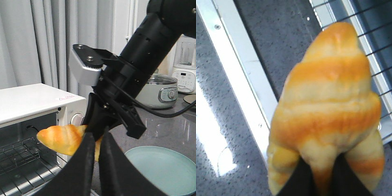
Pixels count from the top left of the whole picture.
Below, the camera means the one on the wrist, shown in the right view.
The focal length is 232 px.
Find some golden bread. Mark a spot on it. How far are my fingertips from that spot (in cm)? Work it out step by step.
Where the fingertips would meet: at (327, 171), depth ≈ 11.7 cm
Golden bread: at (327, 104), depth ≈ 10.7 cm
Forward = object depth - fingertip depth = 10.7 - 11.7 = -1.0 cm
Right of the fingertips ≈ 0.0 cm
Down from the fingertips ≈ -3.3 cm
Total distance = √(forward² + right² + down²) = √((-1.0)² + 0.0² + (-3.3)²) = 3.4 cm
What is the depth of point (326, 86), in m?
0.108
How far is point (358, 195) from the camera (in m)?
0.075
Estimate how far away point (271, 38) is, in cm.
31.7
